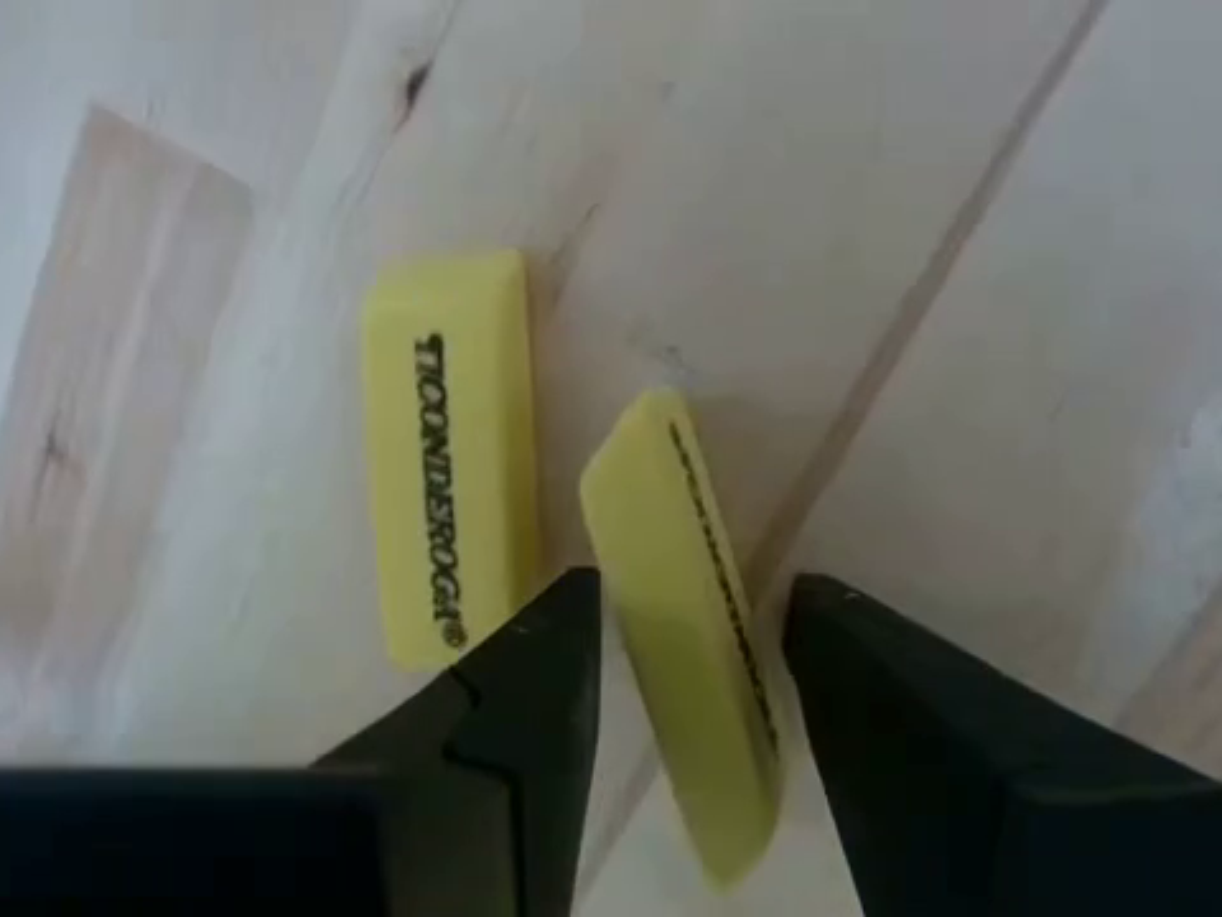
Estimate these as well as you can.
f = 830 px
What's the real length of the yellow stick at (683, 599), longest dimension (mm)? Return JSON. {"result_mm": 54}
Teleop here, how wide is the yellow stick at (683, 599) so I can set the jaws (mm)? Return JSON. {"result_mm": 14}
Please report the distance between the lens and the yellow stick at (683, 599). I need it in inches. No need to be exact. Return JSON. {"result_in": 4}
